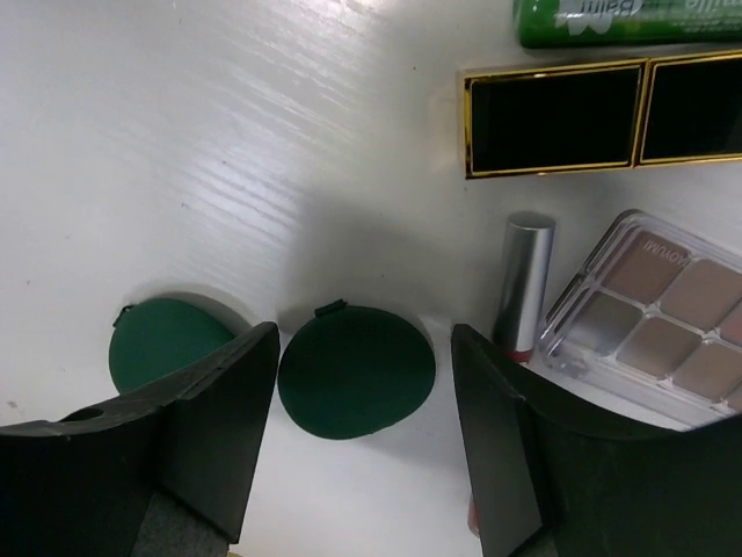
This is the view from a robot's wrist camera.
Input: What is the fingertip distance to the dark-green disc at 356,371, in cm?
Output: 1.2 centimetres
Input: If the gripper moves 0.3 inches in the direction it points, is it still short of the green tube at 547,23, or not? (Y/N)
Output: Y
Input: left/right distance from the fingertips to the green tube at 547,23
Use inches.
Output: right by 1.6 inches
